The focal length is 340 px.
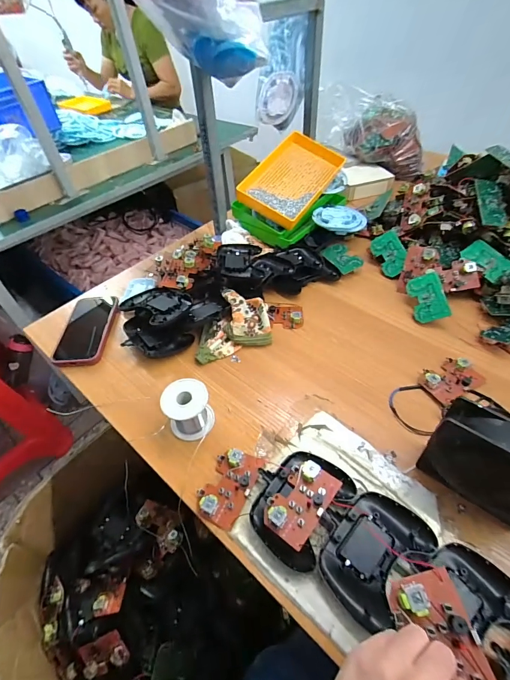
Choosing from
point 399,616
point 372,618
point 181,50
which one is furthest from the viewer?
point 181,50

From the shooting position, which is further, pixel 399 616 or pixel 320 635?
pixel 320 635

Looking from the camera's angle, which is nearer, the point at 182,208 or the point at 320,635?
the point at 320,635

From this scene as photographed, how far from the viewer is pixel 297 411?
508 mm

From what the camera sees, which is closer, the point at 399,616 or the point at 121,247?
the point at 399,616

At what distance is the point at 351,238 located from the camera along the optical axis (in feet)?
2.600

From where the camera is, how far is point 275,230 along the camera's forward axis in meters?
0.783

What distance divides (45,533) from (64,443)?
0.695 meters

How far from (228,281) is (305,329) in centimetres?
16.9

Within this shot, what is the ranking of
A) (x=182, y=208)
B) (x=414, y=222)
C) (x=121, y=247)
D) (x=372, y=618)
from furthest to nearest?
1. (x=182, y=208)
2. (x=121, y=247)
3. (x=414, y=222)
4. (x=372, y=618)

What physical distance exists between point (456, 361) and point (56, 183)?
1.133 metres

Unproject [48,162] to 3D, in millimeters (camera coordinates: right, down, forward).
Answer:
(-591, -509, 986)

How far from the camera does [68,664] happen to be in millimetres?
628

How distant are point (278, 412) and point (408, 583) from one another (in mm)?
264

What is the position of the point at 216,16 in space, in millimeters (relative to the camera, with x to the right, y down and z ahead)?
(-47, -399, 425)

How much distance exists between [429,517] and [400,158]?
2.960 ft

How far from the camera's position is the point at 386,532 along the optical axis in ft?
1.270

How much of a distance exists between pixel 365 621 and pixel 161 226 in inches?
64.30

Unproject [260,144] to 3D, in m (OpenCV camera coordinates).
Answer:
(0.023, -0.798, 1.404)

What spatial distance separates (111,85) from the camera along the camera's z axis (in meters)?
1.731

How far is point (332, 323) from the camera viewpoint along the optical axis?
0.640m

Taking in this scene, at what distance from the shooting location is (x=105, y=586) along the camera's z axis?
2.045ft

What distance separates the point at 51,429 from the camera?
51.91 inches
